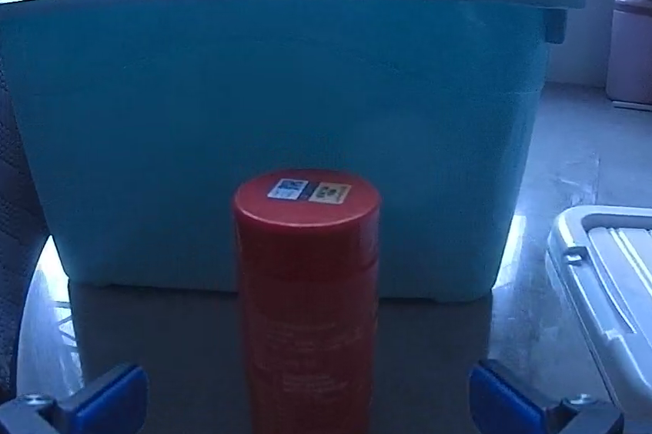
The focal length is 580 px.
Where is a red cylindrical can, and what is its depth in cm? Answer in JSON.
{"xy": [306, 228], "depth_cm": 17.2}
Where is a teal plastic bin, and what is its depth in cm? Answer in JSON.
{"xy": [156, 92], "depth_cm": 26.1}
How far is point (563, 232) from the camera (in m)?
0.361
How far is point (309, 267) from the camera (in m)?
0.177
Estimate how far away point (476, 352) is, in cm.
28.2
